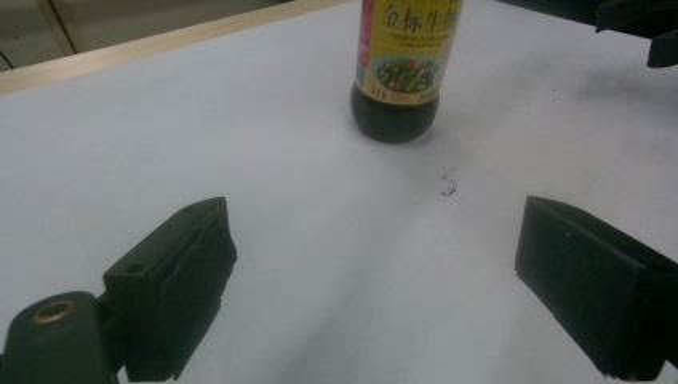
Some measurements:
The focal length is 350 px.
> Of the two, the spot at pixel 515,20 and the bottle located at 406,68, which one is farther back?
The spot at pixel 515,20
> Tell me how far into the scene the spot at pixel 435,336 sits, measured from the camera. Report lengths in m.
0.159 metres
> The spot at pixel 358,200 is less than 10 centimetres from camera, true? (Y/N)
N
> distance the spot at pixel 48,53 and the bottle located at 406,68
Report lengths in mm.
1462 millimetres
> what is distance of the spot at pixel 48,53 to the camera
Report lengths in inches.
46.2 inches
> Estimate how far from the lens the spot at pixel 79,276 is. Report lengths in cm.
17.2 centimetres
